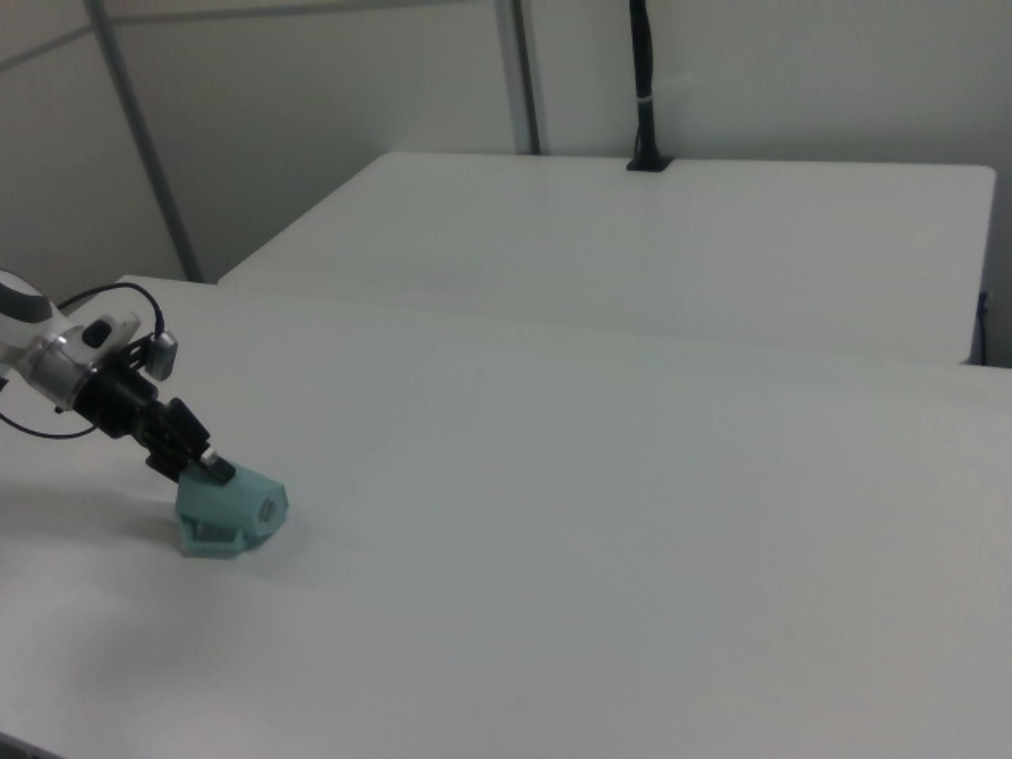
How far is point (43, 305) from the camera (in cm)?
102.0
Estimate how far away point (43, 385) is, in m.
1.05
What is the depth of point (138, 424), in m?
1.08
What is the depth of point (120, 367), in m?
1.08
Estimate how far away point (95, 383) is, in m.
1.07
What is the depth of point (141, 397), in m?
1.07
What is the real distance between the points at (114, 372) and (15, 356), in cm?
10.7
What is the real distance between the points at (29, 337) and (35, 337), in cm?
1.2
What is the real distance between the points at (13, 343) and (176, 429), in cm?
18.2
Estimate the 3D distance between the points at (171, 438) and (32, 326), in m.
0.19
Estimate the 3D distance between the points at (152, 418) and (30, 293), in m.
0.18
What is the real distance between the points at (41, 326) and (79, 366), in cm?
6.2
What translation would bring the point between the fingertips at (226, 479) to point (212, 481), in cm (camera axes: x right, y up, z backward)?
-1.8, -0.2, -0.5
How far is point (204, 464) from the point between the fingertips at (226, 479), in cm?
3.4
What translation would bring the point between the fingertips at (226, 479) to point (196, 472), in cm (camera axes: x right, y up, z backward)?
-3.5, 0.9, -0.3
